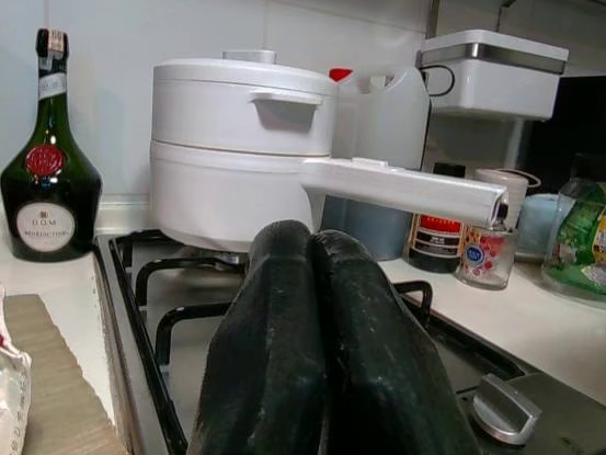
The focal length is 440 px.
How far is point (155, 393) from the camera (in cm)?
24.4
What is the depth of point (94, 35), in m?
0.526
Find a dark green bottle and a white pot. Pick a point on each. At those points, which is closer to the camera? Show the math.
Dark green bottle: at (52, 183), depth ~ 43.9 cm
White pot: at (240, 156), depth ~ 37.6 cm
Compare the depths: 37.6 < 43.9
Closer to the camera: white pot
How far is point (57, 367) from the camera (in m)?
0.266
